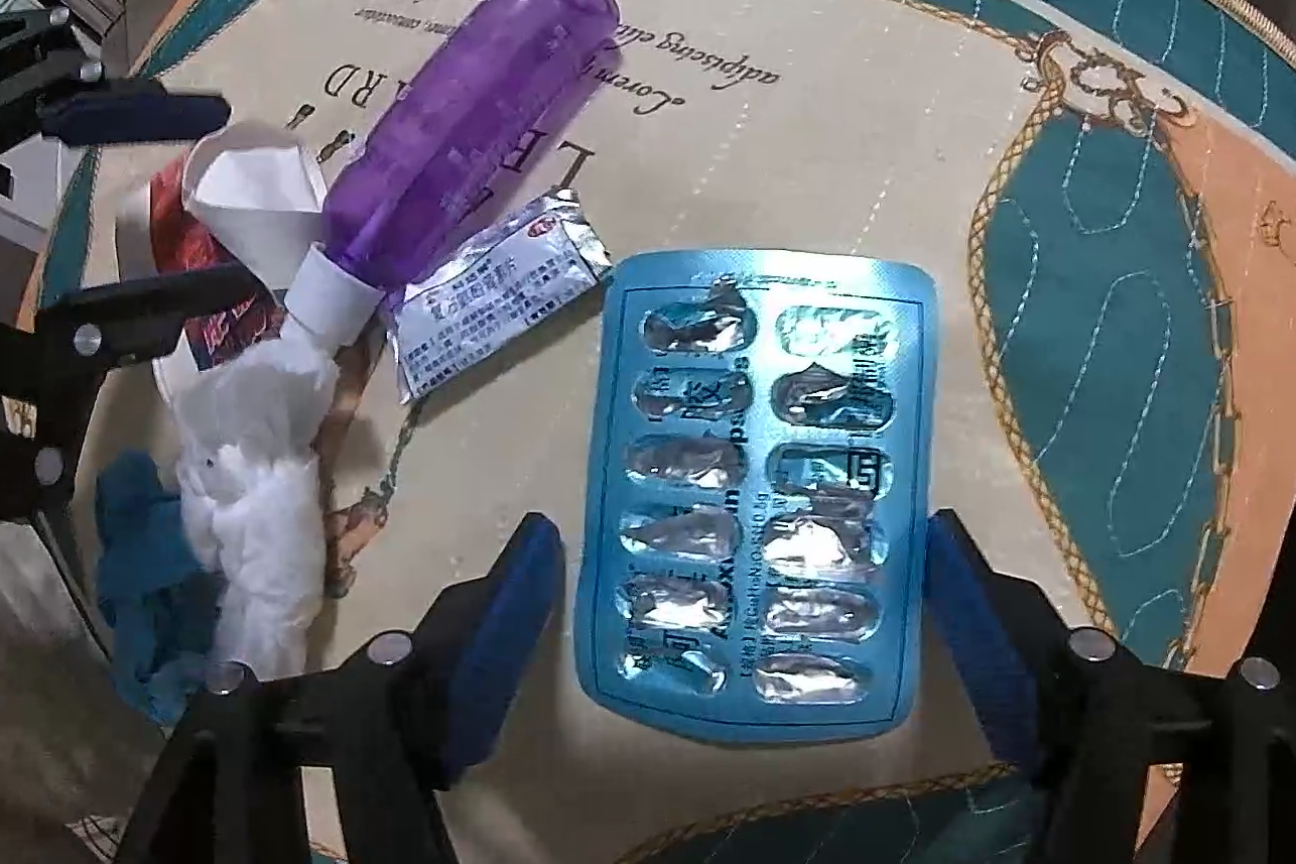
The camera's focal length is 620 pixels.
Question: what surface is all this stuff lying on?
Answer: a patterned, stitched cloth or mat

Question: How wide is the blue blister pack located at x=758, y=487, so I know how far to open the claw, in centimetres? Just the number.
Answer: 6.6

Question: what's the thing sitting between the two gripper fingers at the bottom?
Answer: It's a blue foil blister pack for capsules.

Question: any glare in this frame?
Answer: Yes, there are bright reflections on the shiny foil.

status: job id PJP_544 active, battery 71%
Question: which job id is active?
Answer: PJP_544

